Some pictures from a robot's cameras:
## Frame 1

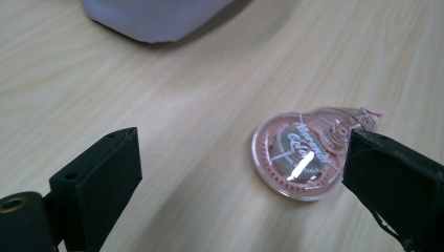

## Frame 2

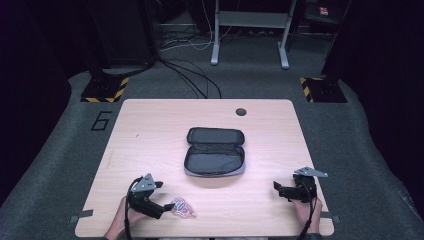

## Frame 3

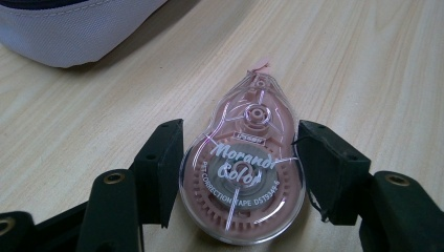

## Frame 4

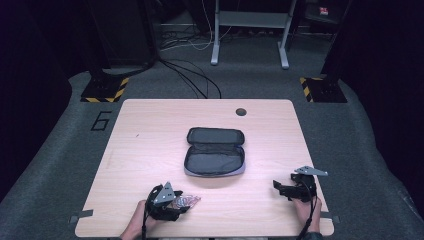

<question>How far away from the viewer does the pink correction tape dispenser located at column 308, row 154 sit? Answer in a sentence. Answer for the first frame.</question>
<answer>I'd say 0.135 meters.</answer>
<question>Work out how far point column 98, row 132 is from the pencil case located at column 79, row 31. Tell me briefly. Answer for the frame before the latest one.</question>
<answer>Close to 0.053 meters.</answer>
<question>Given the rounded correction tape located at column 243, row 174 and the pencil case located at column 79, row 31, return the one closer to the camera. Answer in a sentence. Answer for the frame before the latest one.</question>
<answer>It looks like the rounded correction tape is nearer.</answer>
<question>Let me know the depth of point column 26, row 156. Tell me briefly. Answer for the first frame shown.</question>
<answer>0.122 meters, roughly.</answer>
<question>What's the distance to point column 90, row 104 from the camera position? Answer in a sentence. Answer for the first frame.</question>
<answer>The camera is 0.142 meters from point column 90, row 104.</answer>
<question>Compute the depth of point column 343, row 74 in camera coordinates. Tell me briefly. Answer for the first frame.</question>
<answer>Maybe 0.181 meters.</answer>
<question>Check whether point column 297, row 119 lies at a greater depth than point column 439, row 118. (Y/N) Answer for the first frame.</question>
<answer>N</answer>
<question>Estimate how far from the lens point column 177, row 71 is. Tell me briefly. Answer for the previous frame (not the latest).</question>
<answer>0.142 meters from the camera.</answer>
